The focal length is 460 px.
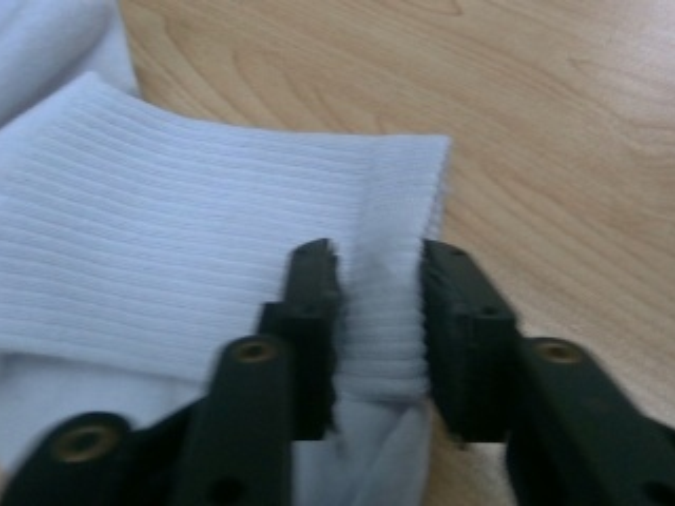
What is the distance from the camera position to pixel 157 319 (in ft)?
0.329

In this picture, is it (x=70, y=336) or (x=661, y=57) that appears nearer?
(x=70, y=336)

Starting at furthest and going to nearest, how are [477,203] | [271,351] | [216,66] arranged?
[216,66] → [477,203] → [271,351]

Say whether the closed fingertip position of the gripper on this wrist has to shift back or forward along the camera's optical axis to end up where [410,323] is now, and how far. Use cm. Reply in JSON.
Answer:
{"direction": "back", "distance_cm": 2.3}

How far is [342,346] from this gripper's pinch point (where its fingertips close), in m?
0.024

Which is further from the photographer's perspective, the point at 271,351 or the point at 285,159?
the point at 285,159

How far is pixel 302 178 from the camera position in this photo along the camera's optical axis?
109 mm

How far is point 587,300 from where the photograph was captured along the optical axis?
112 mm

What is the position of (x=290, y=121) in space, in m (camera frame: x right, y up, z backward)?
(-0.014, 0.039, -0.135)

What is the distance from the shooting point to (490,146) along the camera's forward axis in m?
0.128

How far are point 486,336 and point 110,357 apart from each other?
0.238 feet

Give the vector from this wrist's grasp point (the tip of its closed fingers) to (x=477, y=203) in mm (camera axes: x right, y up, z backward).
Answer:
(29, 22, -10)

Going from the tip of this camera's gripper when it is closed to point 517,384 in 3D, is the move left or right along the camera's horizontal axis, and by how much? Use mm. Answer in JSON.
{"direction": "right", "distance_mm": 19}

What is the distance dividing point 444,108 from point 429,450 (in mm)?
93

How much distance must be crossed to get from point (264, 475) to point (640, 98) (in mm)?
143

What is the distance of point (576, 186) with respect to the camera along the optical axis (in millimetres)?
123

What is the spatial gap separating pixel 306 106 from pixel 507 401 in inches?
3.92

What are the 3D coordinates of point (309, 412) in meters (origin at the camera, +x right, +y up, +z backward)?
(-0.005, -0.026, -0.076)

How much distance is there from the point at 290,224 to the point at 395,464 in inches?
2.12

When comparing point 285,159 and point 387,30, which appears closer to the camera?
point 285,159

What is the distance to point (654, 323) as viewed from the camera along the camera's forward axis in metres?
0.109

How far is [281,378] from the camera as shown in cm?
6.3

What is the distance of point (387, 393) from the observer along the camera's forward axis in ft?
0.282

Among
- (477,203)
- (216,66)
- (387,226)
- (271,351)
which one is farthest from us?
(216,66)

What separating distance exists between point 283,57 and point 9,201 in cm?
8.6

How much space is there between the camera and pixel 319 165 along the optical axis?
11.1 cm

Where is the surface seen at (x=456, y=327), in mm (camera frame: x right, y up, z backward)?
(19, -12, -73)
